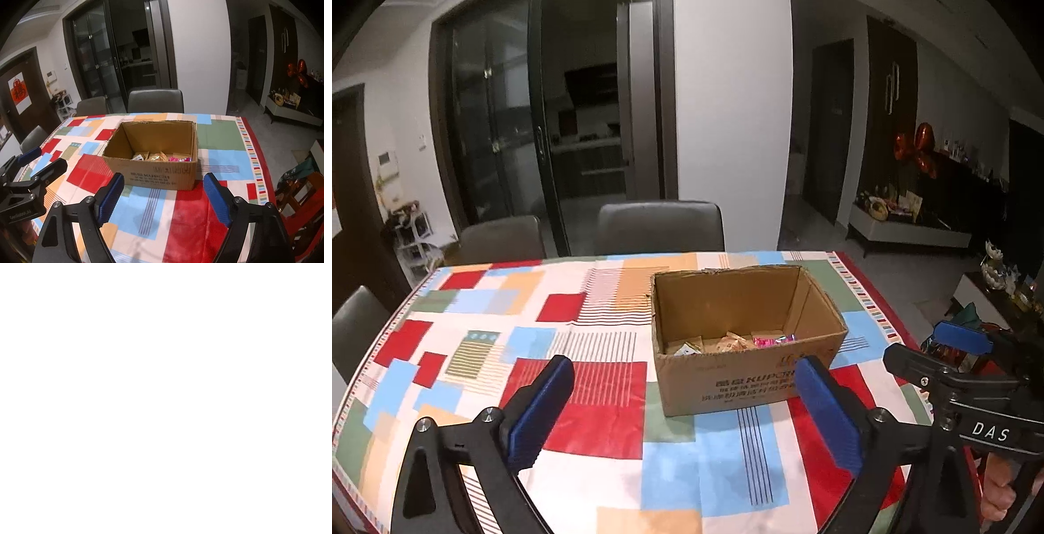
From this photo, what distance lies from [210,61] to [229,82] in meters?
0.315

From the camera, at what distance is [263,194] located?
10.97 inches

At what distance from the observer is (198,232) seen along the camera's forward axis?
25.0cm

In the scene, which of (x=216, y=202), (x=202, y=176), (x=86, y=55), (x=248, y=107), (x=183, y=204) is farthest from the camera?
(x=248, y=107)

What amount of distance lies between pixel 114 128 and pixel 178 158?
410 mm

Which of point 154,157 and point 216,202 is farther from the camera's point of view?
point 154,157

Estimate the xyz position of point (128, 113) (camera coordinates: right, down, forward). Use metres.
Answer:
(-0.227, -0.161, 0.760)

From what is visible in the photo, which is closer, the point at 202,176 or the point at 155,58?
the point at 202,176

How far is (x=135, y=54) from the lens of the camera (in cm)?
314.1

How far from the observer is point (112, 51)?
1.202m

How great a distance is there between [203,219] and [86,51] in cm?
216.5

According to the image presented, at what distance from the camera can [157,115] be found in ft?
2.312

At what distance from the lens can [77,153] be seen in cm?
54.2

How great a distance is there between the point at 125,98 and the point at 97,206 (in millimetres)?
1790

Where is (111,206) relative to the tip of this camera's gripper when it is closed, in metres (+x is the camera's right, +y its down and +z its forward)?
(-0.042, 0.016, -0.049)

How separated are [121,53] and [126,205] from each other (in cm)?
399.2

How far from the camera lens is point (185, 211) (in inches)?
11.88

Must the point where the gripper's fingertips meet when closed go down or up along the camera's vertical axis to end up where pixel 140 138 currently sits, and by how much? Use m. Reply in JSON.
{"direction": "up", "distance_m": 0.040}

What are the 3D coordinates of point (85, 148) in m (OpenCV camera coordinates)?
(-0.406, 0.048, 0.558)

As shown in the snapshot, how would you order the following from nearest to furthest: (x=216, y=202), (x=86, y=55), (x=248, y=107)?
(x=216, y=202)
(x=86, y=55)
(x=248, y=107)

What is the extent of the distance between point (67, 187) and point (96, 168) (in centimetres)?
16.9

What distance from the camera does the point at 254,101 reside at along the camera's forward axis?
2.276 meters

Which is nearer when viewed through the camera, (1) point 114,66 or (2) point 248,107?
(1) point 114,66

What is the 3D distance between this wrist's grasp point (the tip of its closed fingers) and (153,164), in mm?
141

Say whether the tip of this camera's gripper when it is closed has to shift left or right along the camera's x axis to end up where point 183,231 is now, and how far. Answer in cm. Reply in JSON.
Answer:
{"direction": "right", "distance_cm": 5.1}

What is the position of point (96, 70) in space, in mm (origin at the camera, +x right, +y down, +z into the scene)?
(-989, -1010, 1437)

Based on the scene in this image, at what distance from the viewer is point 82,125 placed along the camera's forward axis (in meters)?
0.759
